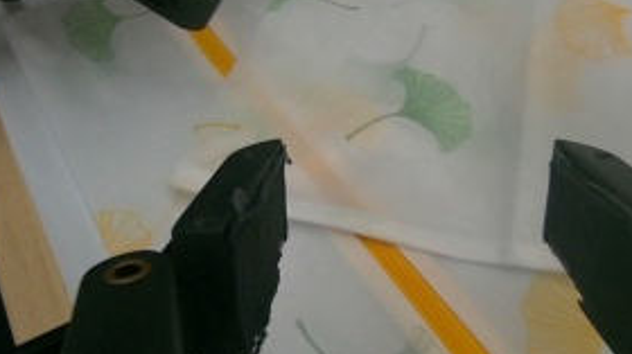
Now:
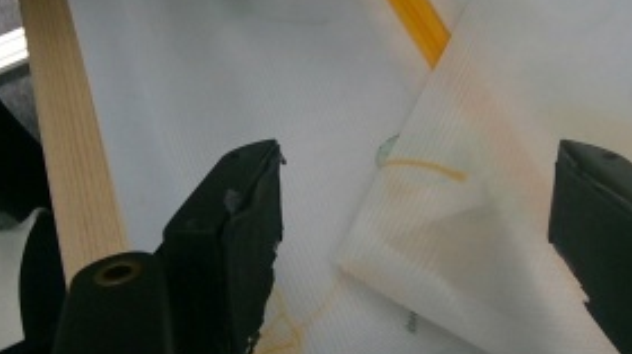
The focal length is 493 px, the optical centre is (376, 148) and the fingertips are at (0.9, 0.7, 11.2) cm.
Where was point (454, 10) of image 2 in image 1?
[239, 47]
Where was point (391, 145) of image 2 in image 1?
[200, 121]
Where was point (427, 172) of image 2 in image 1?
[219, 128]
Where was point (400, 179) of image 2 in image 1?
[204, 134]
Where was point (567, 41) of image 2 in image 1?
[304, 53]
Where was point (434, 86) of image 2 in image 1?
[225, 88]
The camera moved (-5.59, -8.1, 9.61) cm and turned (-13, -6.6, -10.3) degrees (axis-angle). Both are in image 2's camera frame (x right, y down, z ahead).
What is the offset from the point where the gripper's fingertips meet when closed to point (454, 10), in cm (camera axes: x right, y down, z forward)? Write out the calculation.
In image 1: (239, 47)
Lens distortion: small
Corrected for the turn = (239, 47) rotated by (13, 6.6, 10.3) degrees = (322, -93)
Disparity in x = 322 - 454 = -132 px
Pixels from centre = 322 - 376 = -54 px
Depth = (focal length · move right - pixels from centre · move ahead) / disparity = (493 · (-5.59) - (-54) · 9.61) / (-132) = (-2755.87 - (-518.94)) / (-132) = -2236.93 / (-132) = 16.9 cm
Right of the camera = (x - centre x) · depth / focal length = (454 - 376) · 16.9 / 493 = 2.7 cm
Down from the camera = (y - centre y) · depth / focal length = (10 - 148) · 16.9 / 493 = -4.7 cm
From the fingertips = (right, down, depth) - fingertips = (2.7, -4.7, 16.9) - (0.9, 0.7, 11.2) = (1.8, -5.4, 5.7) cm
Between the fingers? no
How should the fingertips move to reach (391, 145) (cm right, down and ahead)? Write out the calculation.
In image 1: (200, 121)
Lens distortion: small
Corrected for the turn = (200, 121) rotated by (13, 6.6, 10.3) degrees = (273, -18)
Disparity in y = -18 - 145 = -163 px
Pixels from centre = -18 - 148 = -166 px
Depth = (focal length · move down - pixels from centre · move ahead) / disparity = (493 · (-8.1) - (-166) · 9.61) / (-163) = (-3993.3 - (-1595.26)) / (-163) = -2398.04 / (-163) = 14.7 cm
Right of the camera = (x - centre x) · depth / focal length = (391 - 376) · 14.7 / 493 = 0.4 cm
Down from the camera = (y - centre y) · depth / focal length = (145 - 148) · 14.7 / 493 = -0.1 cm
From the fingertips = (right, down, depth) - fingertips = (0.4, -0.1, 14.7) - (0.9, 0.7, 11.2) = (-0.5, -0.8, 3.5) cm
Between the fingers? no
